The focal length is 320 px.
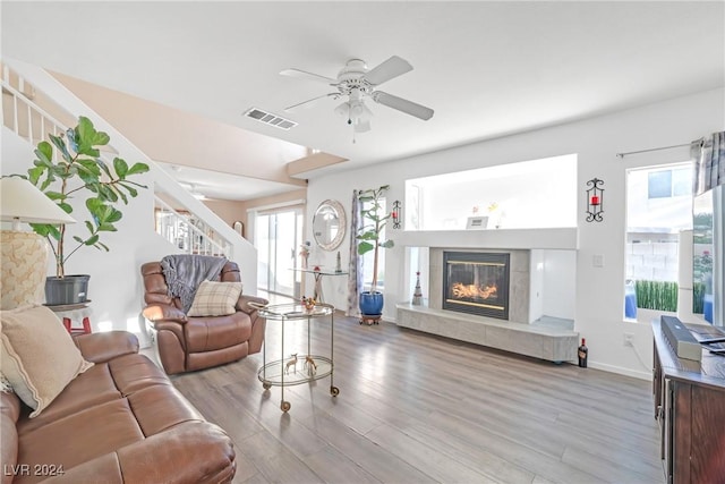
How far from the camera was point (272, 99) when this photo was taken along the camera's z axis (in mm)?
3014

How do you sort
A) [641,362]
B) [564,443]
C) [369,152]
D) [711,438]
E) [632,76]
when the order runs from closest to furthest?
[711,438] < [564,443] < [632,76] < [641,362] < [369,152]

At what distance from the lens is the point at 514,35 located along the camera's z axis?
2.06 meters

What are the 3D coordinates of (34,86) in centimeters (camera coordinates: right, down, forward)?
(-320, -151, 314)

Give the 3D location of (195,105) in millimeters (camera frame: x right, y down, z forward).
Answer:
(-1628, -1325, 3139)

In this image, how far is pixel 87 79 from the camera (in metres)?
2.66

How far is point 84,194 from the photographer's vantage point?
3445 mm

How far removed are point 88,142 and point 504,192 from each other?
462 centimetres

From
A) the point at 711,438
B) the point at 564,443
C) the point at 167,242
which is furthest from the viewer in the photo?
the point at 167,242

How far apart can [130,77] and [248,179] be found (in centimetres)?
363

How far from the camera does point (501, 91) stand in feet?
9.15

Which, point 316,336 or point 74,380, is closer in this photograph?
point 74,380

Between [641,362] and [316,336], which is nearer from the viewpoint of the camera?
[641,362]

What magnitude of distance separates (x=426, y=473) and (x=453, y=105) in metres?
2.96

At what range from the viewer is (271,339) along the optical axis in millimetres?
4168

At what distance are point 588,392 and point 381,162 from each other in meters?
4.03

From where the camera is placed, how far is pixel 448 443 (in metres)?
2.03

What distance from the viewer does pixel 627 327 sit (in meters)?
3.16

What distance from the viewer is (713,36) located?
2057mm

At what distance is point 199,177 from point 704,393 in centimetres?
691

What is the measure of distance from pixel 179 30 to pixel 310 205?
15.6 ft

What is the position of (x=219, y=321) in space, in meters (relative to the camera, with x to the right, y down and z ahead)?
(-1.41, 0.78, 3.16)
